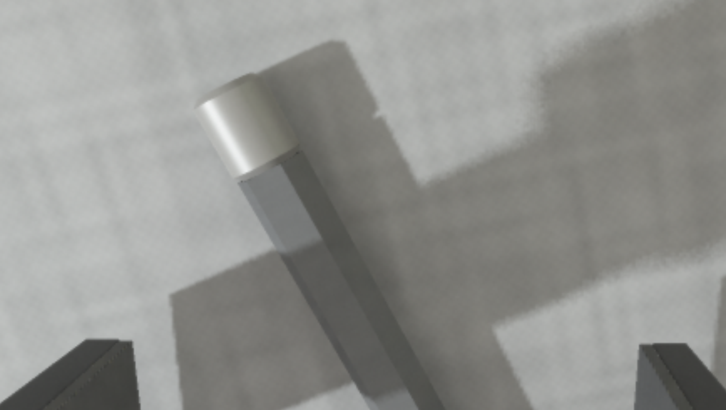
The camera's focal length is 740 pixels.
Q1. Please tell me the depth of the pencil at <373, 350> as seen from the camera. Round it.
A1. 10cm

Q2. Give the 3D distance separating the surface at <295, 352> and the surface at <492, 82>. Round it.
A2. 5cm

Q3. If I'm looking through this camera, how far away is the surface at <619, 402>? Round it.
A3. 11cm

